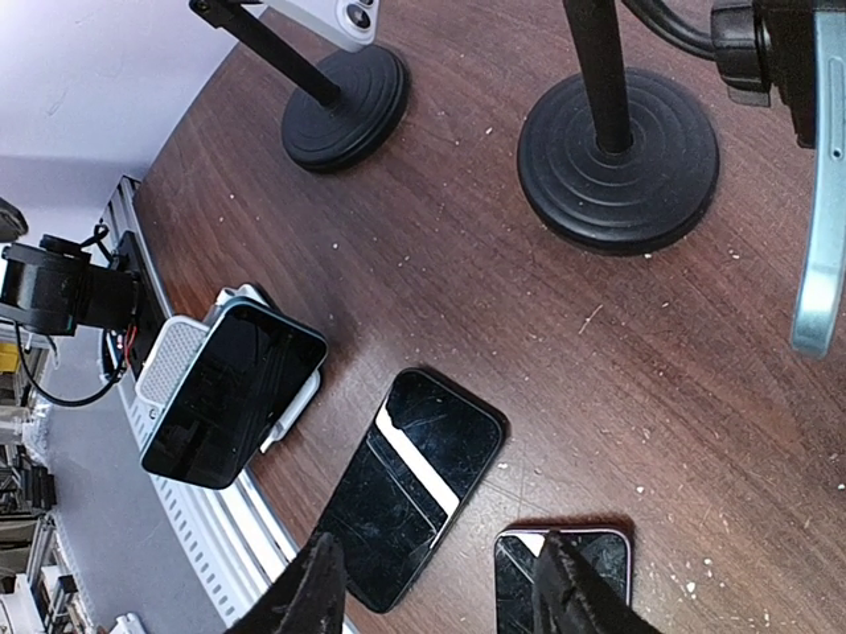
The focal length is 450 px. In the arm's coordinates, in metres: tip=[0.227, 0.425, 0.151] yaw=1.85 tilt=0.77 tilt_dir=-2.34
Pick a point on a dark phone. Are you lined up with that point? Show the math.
Dark phone: pixel (432, 439)
Going straight down, the gripper lands at: (555, 475)
Gap right in the picture ≈ -0.065 m
Gap up in the picture ≈ 0.021 m
Picture right, in the arm's axes = (cos(yaw), sin(yaw)) = (cos(1.85), sin(1.85)) = (-0.276, 0.961)
Picture up, in the arm's axes = (-sin(yaw), cos(yaw)) = (-0.961, -0.276)
Move = gap right * picture right + gap up * picture up = -0.065 * (-0.276, 0.961) + 0.021 * (-0.961, -0.276) = (-0.002, -0.068) m
New position = tip + move = (0.227, 0.425) + (-0.002, -0.068) = (0.225, 0.357) m
Length of the move = sqrt((-0.002)^2 + (-0.068)^2) = 0.068 m
Lined up (within 0.02 m)? 0.068 >= 0.02, so no
